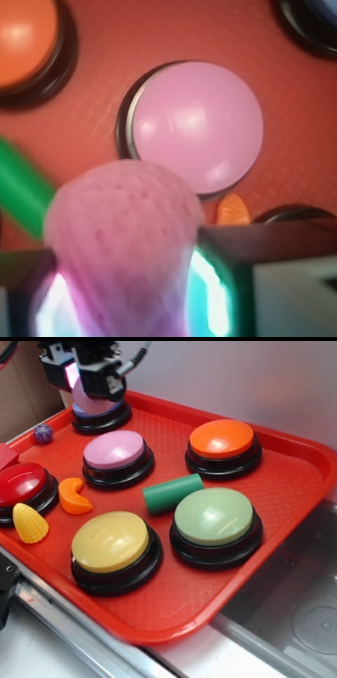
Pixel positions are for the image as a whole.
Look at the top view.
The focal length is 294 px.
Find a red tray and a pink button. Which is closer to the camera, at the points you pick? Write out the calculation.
Red tray: pixel (127, 20), depth ≈ 18.7 cm
Pink button: pixel (195, 124), depth ≈ 15.5 cm
Comparison: 15.5 < 18.7
Answer: pink button
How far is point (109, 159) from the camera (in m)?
0.19
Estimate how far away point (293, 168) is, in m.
0.19
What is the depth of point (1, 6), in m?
0.15
